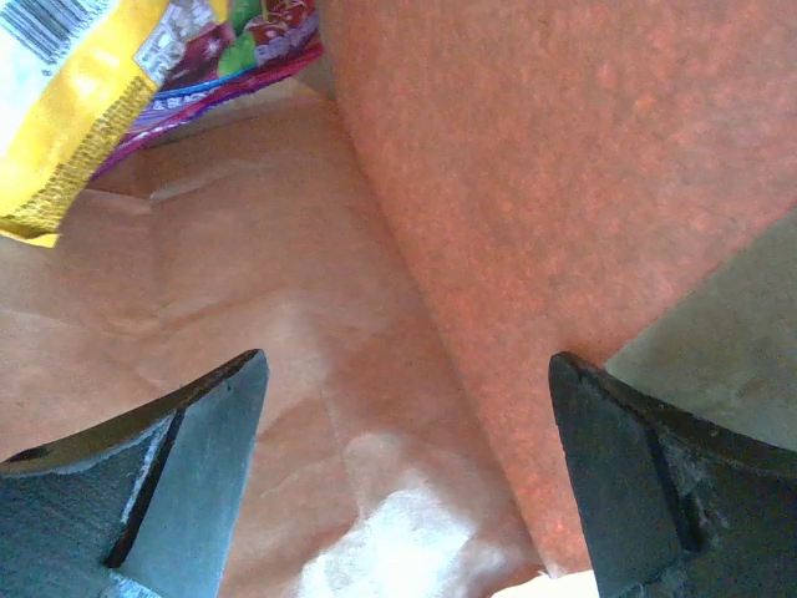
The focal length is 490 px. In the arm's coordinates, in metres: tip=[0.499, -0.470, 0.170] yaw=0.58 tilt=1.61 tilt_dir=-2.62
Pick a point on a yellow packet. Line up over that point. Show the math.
Yellow packet: pixel (84, 62)
Spot straight below the gripper: (407, 362)
Gap right in the image ≈ -0.085 m
Gap up in the image ≈ -0.053 m (as if seen from straight overhead; perspective puts the point's pixel above the landing spot)
Image right, in the arm's axes = (cos(yaw), sin(yaw)) = (cos(0.58), sin(0.58)) = (0.836, 0.548)
Image up, in the arm's axes = (-sin(yaw), cos(yaw)) = (-0.548, 0.836)
Move = gap right × image right + gap up × image up = -0.085 × (0.836, 0.548) + (-0.053) × (-0.548, 0.836) = (-0.042, -0.091) m
Target = tip + move = (0.499, -0.470) + (-0.042, -0.091) = (0.457, -0.561) m
Length of the move = √((-0.042)² + (-0.091)²) = 0.100 m
Already lined up (within 0.02 m)? 0.100 ≥ 0.02, so no
